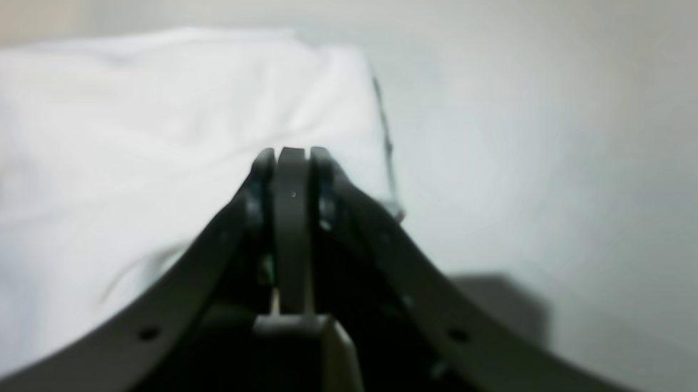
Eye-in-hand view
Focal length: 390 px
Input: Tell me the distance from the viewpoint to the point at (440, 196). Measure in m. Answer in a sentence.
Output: In this image, the depth of the point at (440, 196) is roughly 0.139 m.
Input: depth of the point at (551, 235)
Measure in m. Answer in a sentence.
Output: Looking through the camera, the point at (551, 235) is about 0.130 m away.
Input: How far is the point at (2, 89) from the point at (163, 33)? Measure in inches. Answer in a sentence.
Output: The point at (2, 89) and the point at (163, 33) sit about 4.1 in from each other.
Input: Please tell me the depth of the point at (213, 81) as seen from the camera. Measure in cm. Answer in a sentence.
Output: The z-distance from the camera to the point at (213, 81) is 16.8 cm.
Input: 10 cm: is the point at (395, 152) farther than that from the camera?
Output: Yes
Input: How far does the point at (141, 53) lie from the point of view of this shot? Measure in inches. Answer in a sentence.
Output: The point at (141, 53) lies at roughly 7.1 in from the camera.
